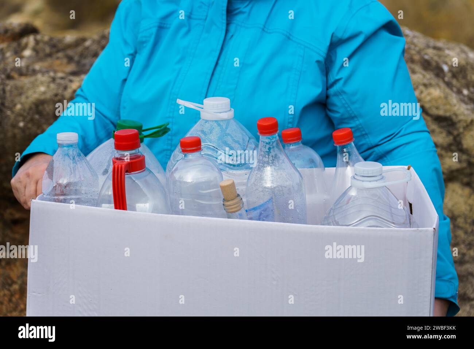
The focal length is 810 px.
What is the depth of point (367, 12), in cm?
136.4
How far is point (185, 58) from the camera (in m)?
1.438
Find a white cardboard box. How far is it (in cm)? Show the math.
Location: (222, 273)
Endpoints: (29, 262), (433, 265)
Apparent size = √((433 - 29)² + (265 - 262)²) = 404 px
Physical size ≈ 54.8 cm
Distance = focal length · physical size / apparent size = 810 · 54.8 / 404 = 109.9 cm
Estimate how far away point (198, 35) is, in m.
1.442
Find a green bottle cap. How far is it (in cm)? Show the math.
Location: (129, 126)
Endpoints: (117, 123), (142, 130)
Apparent size = √((142 - 117)² + (130 - 123)²) = 26 px
Physical size ≈ 4.3 cm
Distance = focal length · physical size / apparent size = 810 · 4.3 / 26 = 134.0 cm
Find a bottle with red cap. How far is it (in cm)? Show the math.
Location: (275, 181)
Endpoints: (265, 117), (280, 222)
Apparent size = √((280 - 265)² + (222 - 117)²) = 106 px
Physical size ≈ 15.6 cm
Distance = focal length · physical size / apparent size = 810 · 15.6 / 106 = 119.2 cm
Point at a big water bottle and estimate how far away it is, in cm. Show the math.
Location: (222, 140)
Endpoints: (189, 101), (244, 203)
Apparent size = √((244 - 189)² + (203 - 101)²) = 116 px
Physical size ≈ 18.5 cm
Distance = focal length · physical size / apparent size = 810 · 18.5 / 116 = 129.2 cm
